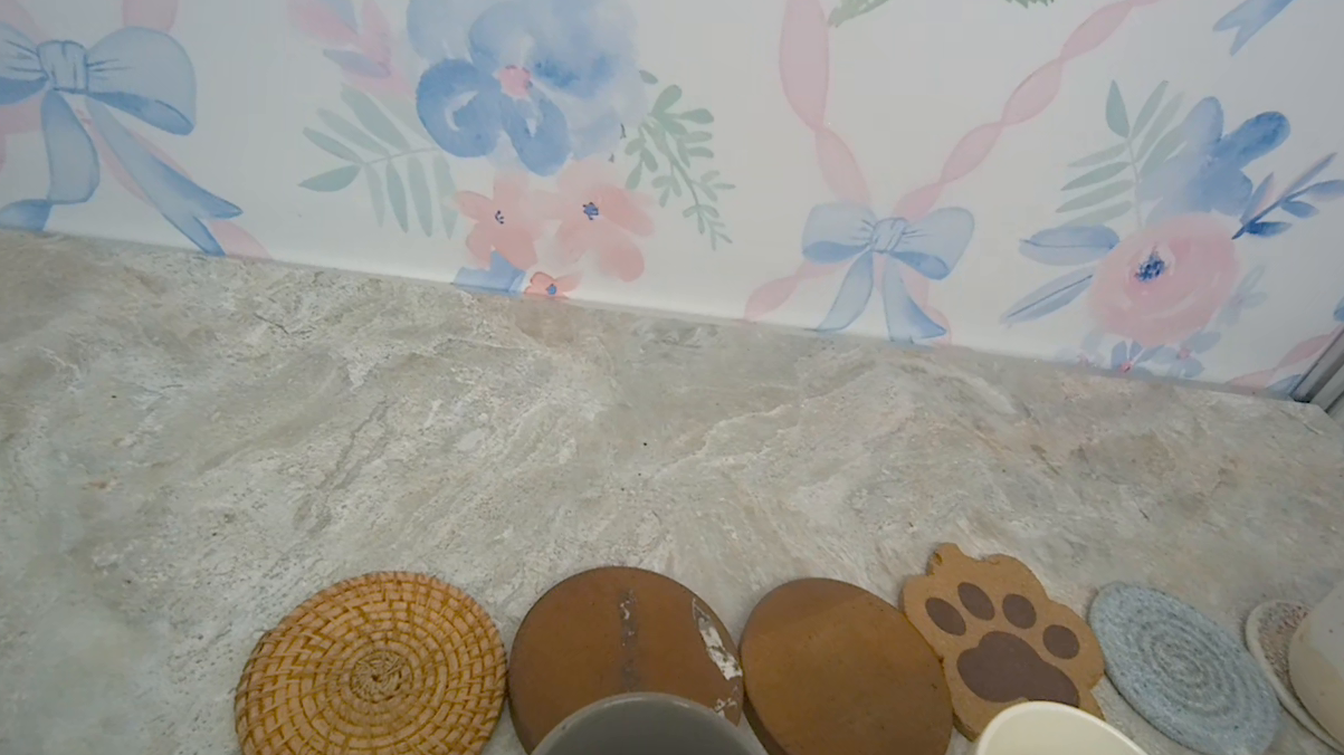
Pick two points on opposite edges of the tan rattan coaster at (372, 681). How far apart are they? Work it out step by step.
Physical size: about 10.7 cm
Edge pixels: (259, 641), (484, 743)
Apparent size = sqrt((484 - 259)^2 + (743 - 641)^2) = 247 px
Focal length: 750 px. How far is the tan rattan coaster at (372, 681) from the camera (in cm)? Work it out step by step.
Distance from the camera = focal length * physical size / apparent size = 750 * 10.7 / 247 = 32.5 cm
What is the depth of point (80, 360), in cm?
42.4
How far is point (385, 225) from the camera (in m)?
0.551
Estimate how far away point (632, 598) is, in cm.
38.0
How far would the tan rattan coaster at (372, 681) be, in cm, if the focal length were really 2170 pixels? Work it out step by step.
Distance from the camera = focal length * physical size / apparent size = 2170 * 10.7 / 247 = 94.0 cm
